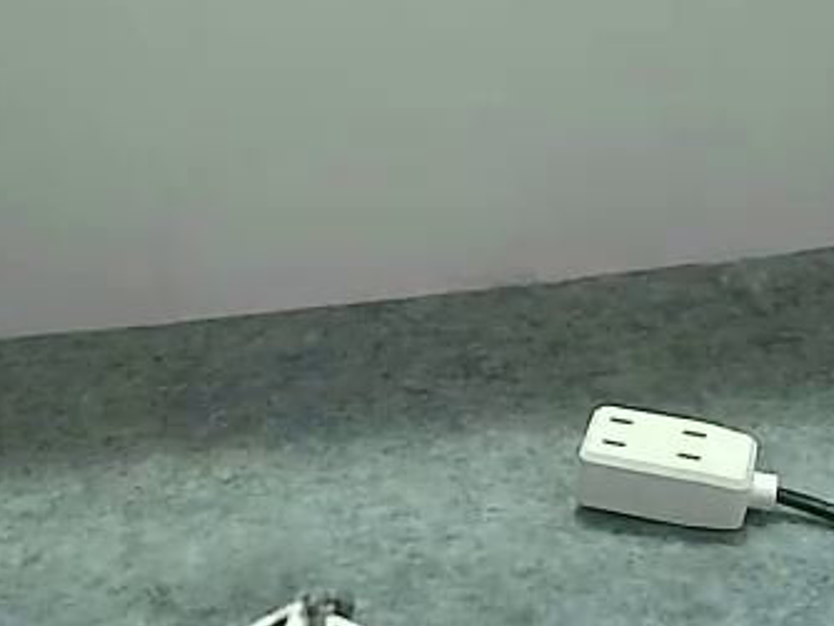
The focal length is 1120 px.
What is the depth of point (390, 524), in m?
0.35
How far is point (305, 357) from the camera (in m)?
0.44
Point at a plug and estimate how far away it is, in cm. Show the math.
Pixel: (650, 465)
Endpoints: (580, 452), (776, 490)
Size in the image = √((776 − 580)² + (490 − 452)²) = 200 px
Real size ≈ 5.7 cm
Distance = focal length × real size ÷ size in the image = 1120 × 5.7 ÷ 200 = 31.9 cm
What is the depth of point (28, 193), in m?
0.45
